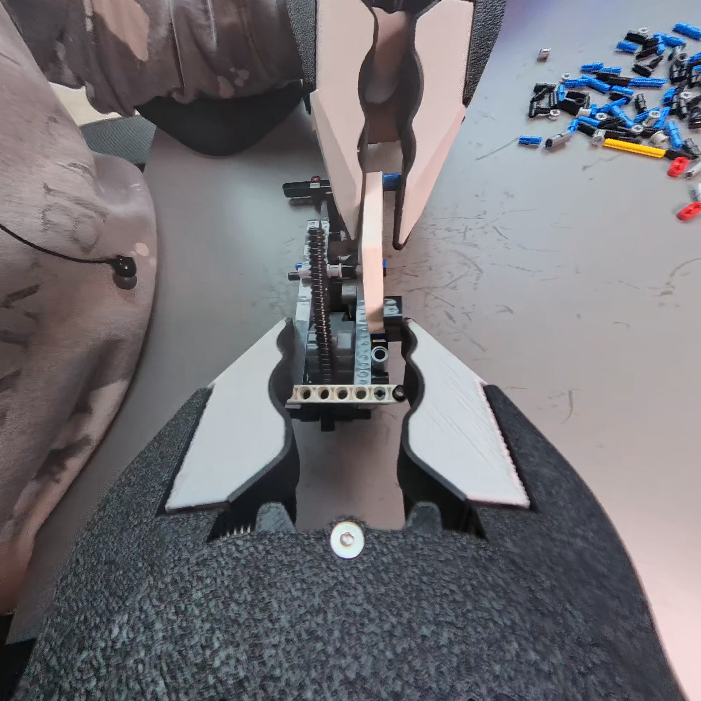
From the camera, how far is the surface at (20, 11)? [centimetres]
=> 20.5 cm
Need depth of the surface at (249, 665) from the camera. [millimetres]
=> 39 mm
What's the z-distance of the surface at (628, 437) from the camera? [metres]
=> 0.162 m
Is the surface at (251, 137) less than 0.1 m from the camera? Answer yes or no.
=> no
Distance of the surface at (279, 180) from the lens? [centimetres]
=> 25.2 cm
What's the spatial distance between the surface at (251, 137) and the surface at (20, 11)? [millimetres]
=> 159 mm
